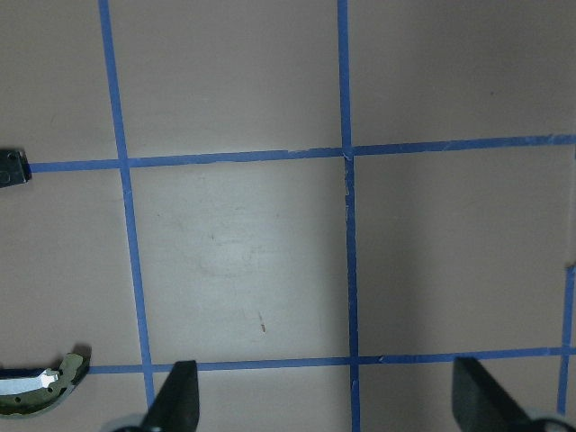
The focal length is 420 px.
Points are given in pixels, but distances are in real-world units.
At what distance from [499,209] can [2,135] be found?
0.536 meters

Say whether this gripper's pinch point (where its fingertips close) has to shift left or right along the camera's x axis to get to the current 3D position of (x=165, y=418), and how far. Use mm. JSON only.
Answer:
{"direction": "left", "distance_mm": 46}

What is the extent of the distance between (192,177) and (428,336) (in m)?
0.318

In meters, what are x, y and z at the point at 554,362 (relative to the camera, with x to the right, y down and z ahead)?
(0.304, 0.166, 0.477)

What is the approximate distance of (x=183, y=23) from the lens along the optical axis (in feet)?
1.374

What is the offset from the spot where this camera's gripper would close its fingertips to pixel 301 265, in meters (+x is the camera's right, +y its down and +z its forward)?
(0.000, -0.004, 0.302)

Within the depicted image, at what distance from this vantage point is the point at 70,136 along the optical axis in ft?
1.446

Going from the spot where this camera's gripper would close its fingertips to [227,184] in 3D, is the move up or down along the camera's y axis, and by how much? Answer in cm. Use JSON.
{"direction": "up", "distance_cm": 9.3}

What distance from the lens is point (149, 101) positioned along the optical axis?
43.3cm

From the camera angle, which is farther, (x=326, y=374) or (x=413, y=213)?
(x=326, y=374)

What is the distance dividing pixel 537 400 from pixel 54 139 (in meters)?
0.617

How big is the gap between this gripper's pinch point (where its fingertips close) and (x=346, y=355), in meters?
0.340

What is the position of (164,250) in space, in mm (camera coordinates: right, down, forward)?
(-139, 36, 462)

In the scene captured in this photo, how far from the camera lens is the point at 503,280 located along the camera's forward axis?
0.461 metres

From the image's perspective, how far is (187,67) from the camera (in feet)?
1.398

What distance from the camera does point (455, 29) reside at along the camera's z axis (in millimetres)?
415

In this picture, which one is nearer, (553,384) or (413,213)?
(413,213)

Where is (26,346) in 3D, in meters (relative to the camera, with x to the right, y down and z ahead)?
(-0.308, 0.150, 0.485)

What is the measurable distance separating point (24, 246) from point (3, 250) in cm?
2.6

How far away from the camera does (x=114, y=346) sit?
1.585ft

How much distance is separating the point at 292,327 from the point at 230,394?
11.2 centimetres

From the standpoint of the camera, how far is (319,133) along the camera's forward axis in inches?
17.17

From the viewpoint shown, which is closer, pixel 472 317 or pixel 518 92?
pixel 518 92

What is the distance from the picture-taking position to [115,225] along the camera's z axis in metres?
0.457

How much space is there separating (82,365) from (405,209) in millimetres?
399
